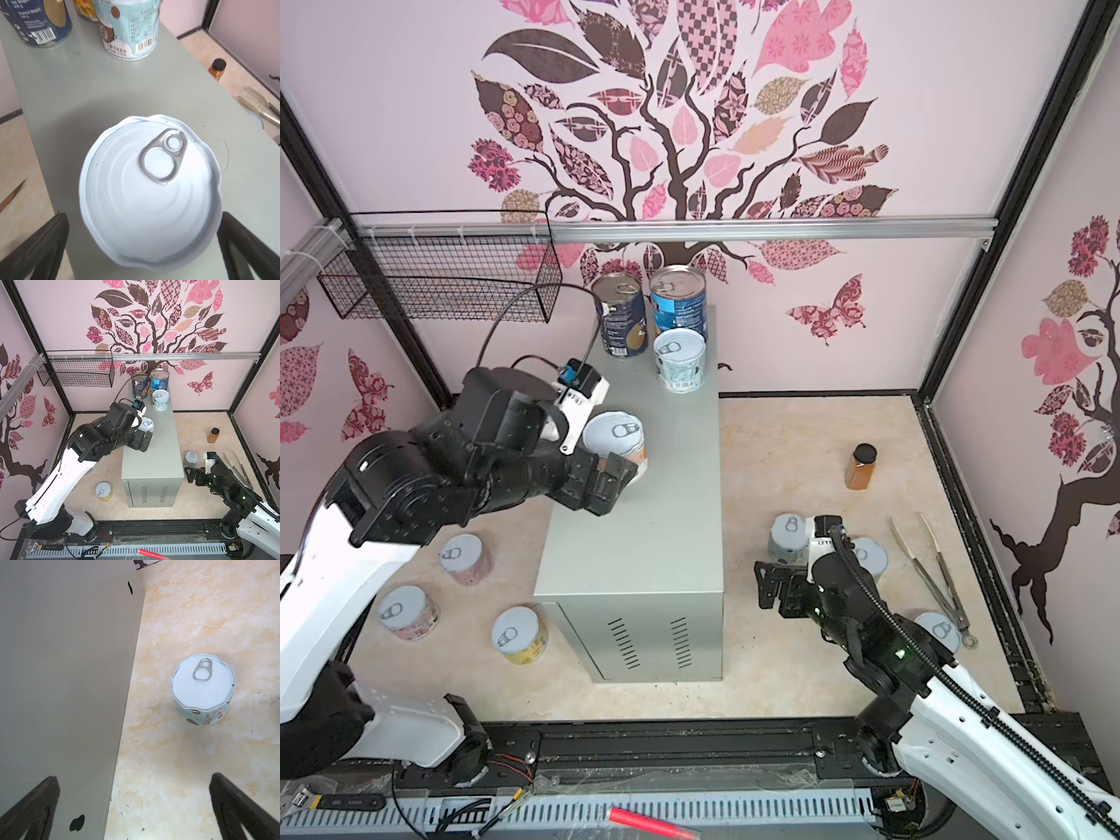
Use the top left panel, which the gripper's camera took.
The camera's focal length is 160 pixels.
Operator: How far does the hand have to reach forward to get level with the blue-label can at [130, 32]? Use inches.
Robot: Approximately 5.3 inches.
